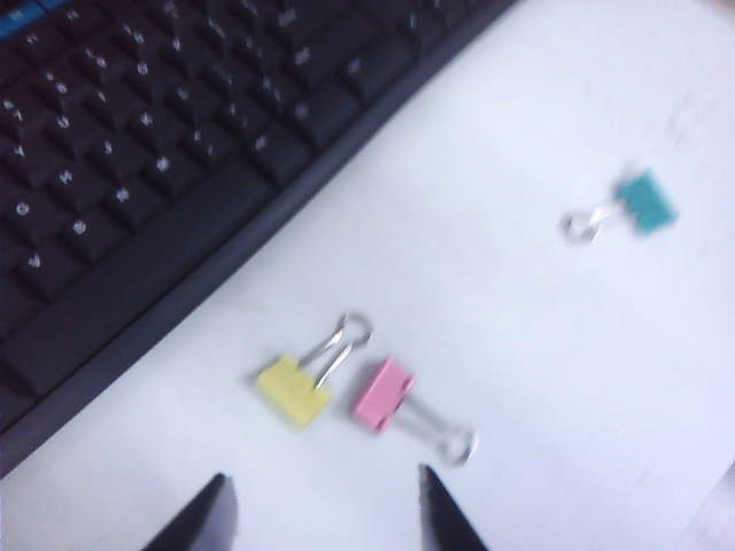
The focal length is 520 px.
depth of the pink clip
[cm] Just the number. -> 19.6
Could you tell me the width of the pink clip? [cm] Just the number. -> 1.5
How long is the pink clip please? [cm] Just the number. -> 2.8
